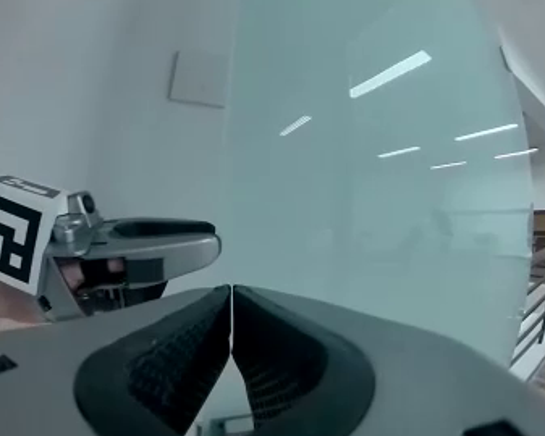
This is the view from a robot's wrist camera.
Which sits further from the lens, point (78, 257) or point (306, 110)?
point (306, 110)
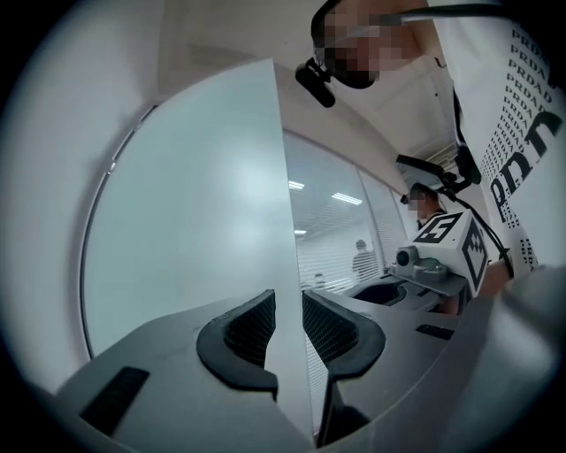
Which sits further from the lens, point (240, 321) or point (362, 329)?
point (240, 321)
